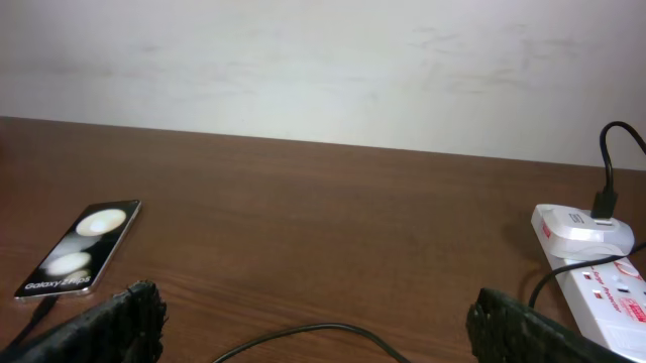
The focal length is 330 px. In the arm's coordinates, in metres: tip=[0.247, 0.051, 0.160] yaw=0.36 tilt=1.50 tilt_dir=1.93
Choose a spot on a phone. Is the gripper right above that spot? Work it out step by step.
Phone: pixel (66, 273)
Going straight down, the gripper lands: below the image
Error right in the image ≈ -0.269 m
Error up in the image ≈ 0.180 m
Image right, in the arm's axes = (cos(yaw), sin(yaw)) = (cos(0.36), sin(0.36)) = (0.936, 0.352)
Image up, in the arm's axes = (-sin(yaw), cos(yaw)) = (-0.352, 0.936)
Move = error right · image right + error up · image up = -0.269 · (0.936, 0.352) + 0.180 · (-0.352, 0.936) = (-0.315, 0.074) m
Target = tip + move = (0.247, 0.051) + (-0.315, 0.074) = (-0.068, 0.125) m
Length of the move = √((-0.315)² + 0.074²) = 0.324 m
Lined up (within 0.02 m)? 0.324 ≥ 0.02, so no
